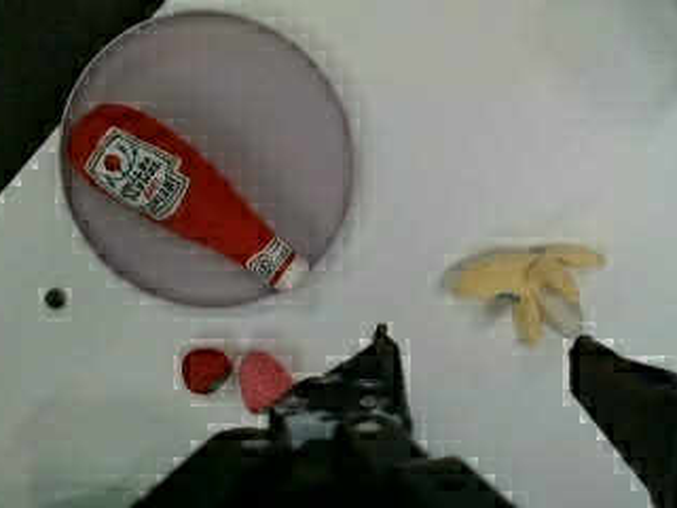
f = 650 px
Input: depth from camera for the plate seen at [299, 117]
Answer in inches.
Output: ~22.8 inches
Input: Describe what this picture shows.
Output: A black gripper is over a white surface holding a round plate with a toy ketchup bottle on it, two strawberry-like objects, a partly peeled toy banana and a small dark round object.
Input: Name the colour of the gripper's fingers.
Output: The gripper's fingers are black.
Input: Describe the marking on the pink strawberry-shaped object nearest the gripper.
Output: It is dotted with small pale specks.
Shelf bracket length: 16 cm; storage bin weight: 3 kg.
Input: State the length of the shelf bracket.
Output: 16 cm
